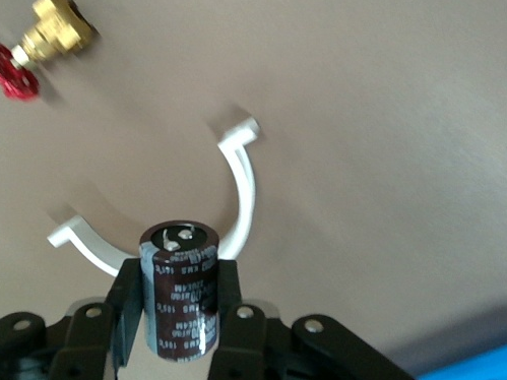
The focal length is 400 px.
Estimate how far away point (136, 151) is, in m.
0.311
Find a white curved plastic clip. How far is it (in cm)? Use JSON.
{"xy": [76, 233], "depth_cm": 32.6}
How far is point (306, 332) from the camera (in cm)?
10.7
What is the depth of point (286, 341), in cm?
11.1
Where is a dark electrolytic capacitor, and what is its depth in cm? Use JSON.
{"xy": [178, 249], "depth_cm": 14.5}
